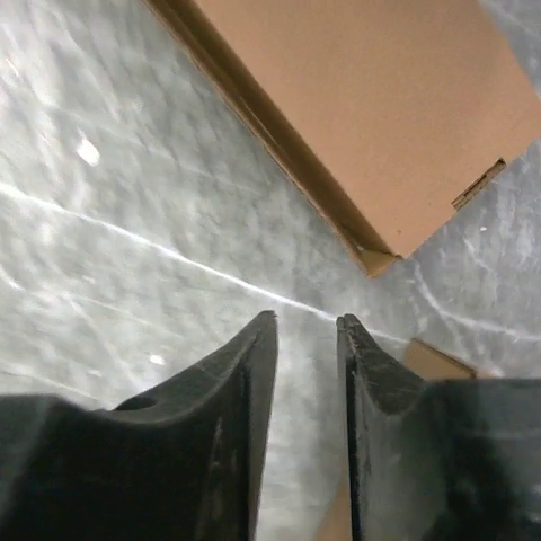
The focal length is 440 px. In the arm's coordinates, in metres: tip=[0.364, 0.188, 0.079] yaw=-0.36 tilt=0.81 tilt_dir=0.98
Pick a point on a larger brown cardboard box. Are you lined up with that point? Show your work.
Larger brown cardboard box: at (391, 106)
Spot straight below the gripper: (282, 286)
Offset right in the picture ≈ 0.025 m
Offset up in the picture ≈ 0.070 m
Picture right, in the arm's axes = (cos(yaw), sin(yaw)) = (cos(-0.36), sin(-0.36)) = (0.936, -0.352)
Picture up, in the arm's axes = (-sin(yaw), cos(yaw)) = (0.352, 0.936)
Move = offset right · picture right + offset up · picture up = 0.025 · (0.936, -0.352) + 0.070 · (0.352, 0.936) = (0.048, 0.057) m
Target = tip + move = (0.364, 0.188) + (0.048, 0.057) = (0.412, 0.245) m
Distance to move = √(0.048² + 0.057²) = 0.075 m
Lined up (within 0.02 m)? 0.075 ≥ 0.02, so no
